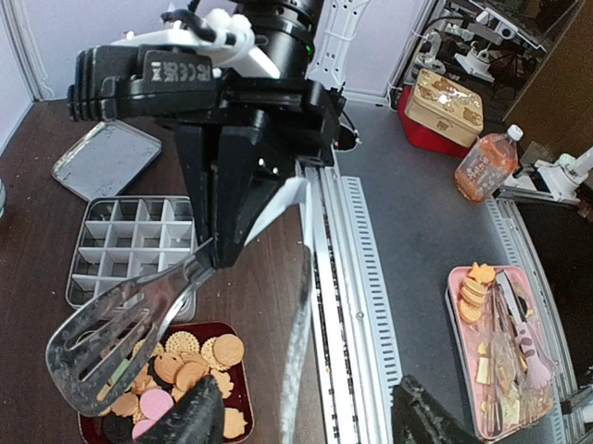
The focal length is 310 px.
If the red tray at column 89, row 425 swapped spots with whatever lies at the centre of the frame, would the centre item head right or left?
Left.
If the gripper moved right, as seen from its wrist camera, would that carry it toward the tan cookie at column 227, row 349?
No.
Could a small leftward step, from the camera's view, help line the gripper up with the tan cookie?
Yes.
